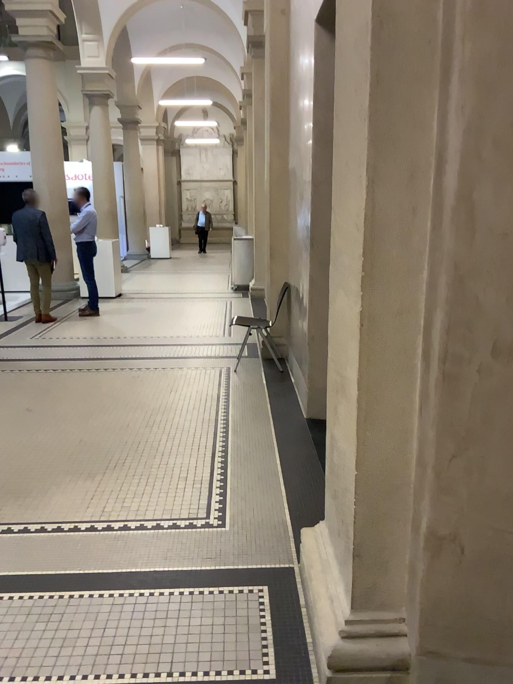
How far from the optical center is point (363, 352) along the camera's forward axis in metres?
1.60

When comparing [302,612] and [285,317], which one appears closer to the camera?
[302,612]

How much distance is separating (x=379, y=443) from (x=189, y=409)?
9.28 feet

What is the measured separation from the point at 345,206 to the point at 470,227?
48 cm

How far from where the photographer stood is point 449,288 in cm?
145

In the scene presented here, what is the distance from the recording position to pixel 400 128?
149 centimetres

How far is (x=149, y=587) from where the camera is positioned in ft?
7.68

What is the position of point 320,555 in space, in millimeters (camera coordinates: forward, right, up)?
(2150, 238, -815)

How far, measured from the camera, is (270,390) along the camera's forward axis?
475cm

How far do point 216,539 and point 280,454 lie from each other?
1.01 meters

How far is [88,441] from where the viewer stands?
3.82 meters

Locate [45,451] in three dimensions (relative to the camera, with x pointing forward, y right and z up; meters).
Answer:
(3.67, -1.37, -0.72)

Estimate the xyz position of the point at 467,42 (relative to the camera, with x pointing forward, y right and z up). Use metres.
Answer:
(1.33, 0.49, 0.69)

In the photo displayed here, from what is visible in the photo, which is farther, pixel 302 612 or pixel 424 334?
pixel 302 612

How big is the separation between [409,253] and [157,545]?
1810 mm

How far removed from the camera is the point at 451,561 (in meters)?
1.62

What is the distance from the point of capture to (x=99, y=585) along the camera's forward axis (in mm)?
2357

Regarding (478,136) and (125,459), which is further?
(125,459)

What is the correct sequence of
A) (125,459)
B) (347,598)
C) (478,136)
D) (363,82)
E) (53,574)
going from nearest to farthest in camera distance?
(478,136) → (363,82) → (347,598) → (53,574) → (125,459)

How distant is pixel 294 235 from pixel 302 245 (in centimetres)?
27

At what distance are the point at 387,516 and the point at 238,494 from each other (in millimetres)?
1471

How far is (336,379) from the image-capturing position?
1919 mm

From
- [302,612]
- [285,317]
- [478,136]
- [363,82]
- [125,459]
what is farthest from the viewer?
[285,317]
